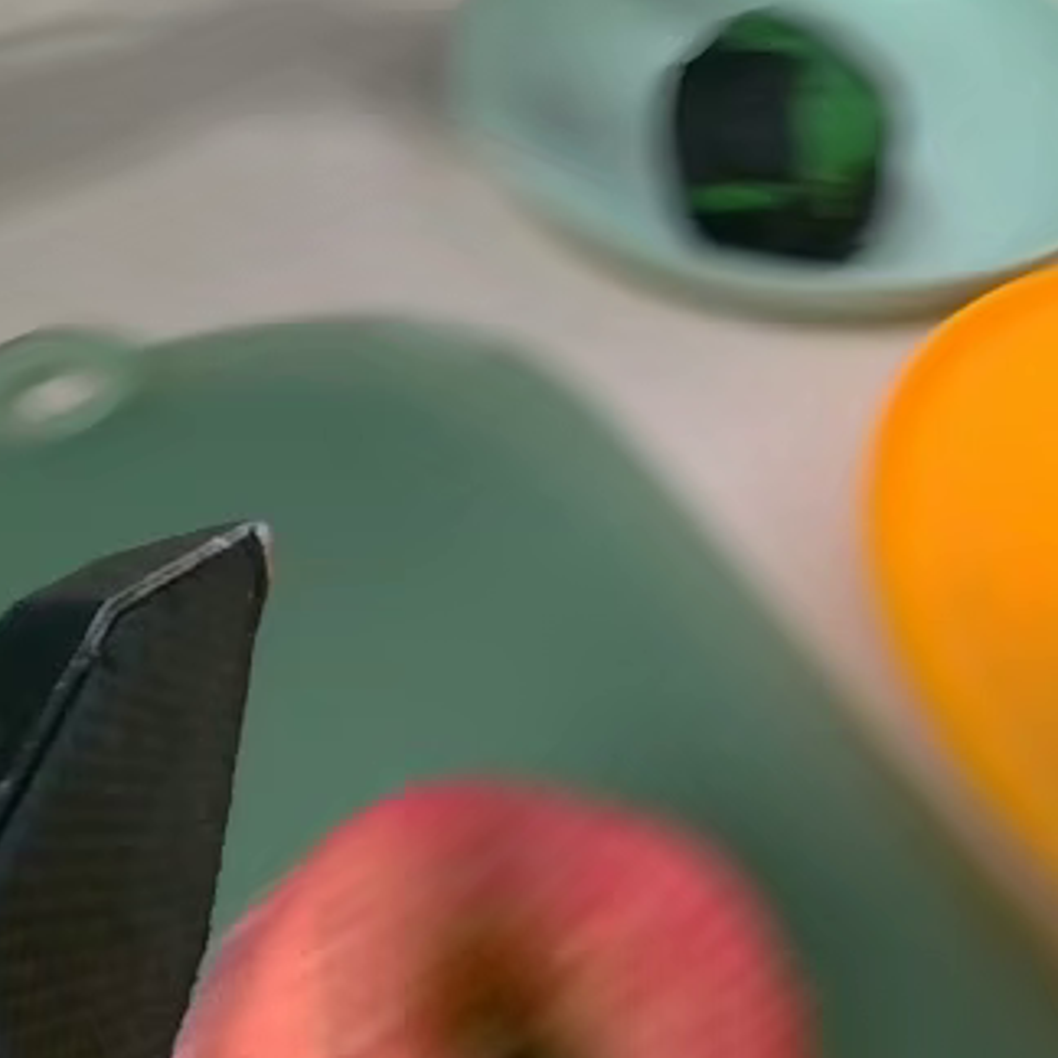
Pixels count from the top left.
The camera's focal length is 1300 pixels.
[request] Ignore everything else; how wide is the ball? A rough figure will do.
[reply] Approx. 0.05 meters.
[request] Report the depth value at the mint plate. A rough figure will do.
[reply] Approx. 0.39 meters.
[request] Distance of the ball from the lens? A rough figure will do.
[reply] Approx. 0.31 meters.
